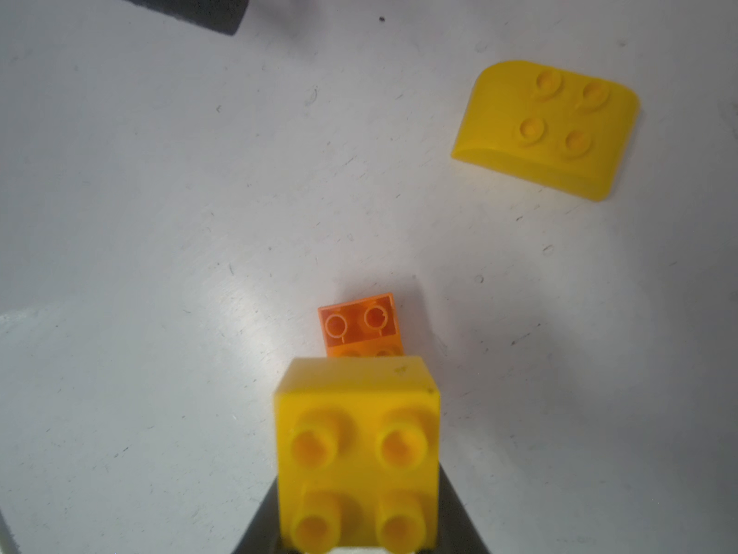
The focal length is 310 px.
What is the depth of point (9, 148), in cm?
17.9
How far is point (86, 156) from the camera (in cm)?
17.0
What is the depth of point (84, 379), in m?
0.17
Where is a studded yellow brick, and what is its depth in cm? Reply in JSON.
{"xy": [547, 122], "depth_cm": 11.0}
